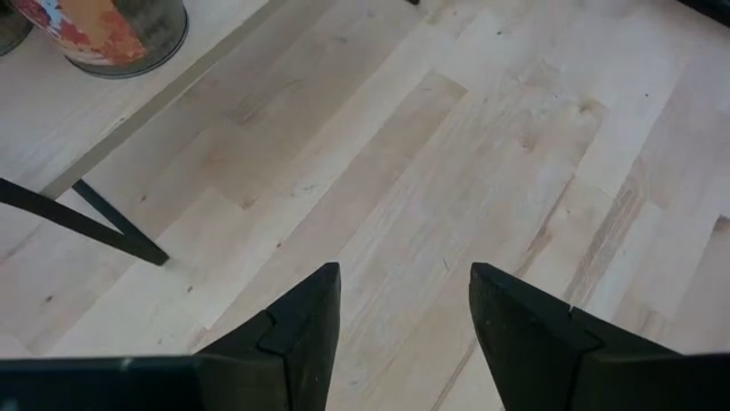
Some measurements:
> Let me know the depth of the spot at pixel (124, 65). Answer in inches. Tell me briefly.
8.3 inches or so.
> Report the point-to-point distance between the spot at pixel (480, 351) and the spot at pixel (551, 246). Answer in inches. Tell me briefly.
Roughly 4.8 inches in a straight line.
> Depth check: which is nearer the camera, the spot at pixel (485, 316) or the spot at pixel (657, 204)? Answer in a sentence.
The closer one is the spot at pixel (485, 316).
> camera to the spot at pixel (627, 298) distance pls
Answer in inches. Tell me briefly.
13.4 inches.
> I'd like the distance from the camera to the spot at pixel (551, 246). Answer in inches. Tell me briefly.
Looks like 13.9 inches.
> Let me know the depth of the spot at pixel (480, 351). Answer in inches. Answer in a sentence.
The depth is 12.5 inches.
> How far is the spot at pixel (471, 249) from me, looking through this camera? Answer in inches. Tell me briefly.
Close to 13.7 inches.
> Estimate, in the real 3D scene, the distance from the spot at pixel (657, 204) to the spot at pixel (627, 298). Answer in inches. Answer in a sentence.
My estimate is 4.2 inches.
